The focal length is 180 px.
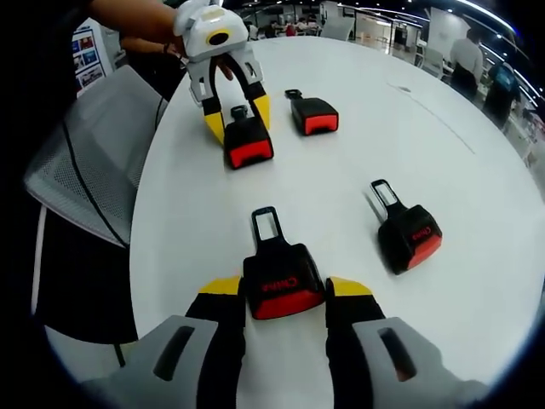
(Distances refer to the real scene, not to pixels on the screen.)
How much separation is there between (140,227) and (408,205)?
0.305 meters

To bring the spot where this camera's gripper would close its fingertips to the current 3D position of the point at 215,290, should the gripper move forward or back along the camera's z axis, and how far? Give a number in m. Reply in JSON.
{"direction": "back", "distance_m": 0.041}

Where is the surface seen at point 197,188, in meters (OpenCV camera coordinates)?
(-0.092, -0.015, 0.194)

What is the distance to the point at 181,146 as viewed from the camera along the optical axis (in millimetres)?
252

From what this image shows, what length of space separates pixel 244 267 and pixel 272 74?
0.496 metres

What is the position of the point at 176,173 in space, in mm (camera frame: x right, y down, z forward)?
(-137, -38, 215)

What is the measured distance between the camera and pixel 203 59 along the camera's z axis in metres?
0.158

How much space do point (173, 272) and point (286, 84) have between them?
41.5 centimetres

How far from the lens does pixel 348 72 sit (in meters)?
0.411

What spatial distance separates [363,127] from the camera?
234mm

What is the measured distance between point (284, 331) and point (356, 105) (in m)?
0.352

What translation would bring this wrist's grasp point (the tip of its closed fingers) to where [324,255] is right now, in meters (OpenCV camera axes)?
(0.033, -0.018, 0.013)

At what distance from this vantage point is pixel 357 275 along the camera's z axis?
125mm

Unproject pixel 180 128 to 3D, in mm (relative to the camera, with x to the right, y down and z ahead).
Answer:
(-190, -142, 292)

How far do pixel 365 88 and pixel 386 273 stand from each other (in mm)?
414

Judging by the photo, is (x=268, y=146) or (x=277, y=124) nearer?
(x=268, y=146)

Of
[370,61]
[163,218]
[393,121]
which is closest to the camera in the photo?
[163,218]

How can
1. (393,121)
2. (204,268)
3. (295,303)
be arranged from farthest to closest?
(393,121)
(204,268)
(295,303)

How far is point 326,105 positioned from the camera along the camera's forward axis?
217 mm

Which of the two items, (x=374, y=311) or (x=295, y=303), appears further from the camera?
(x=295, y=303)

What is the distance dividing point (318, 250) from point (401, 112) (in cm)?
32.7

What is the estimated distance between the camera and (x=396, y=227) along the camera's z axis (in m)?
0.119

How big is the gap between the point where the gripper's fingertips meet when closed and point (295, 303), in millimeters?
28

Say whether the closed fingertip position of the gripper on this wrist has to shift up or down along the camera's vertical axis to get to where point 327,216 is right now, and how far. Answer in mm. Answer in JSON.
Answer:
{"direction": "up", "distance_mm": 48}

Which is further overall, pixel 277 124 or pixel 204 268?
pixel 277 124

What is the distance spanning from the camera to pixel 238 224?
163 millimetres

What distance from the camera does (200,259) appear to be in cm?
14.6
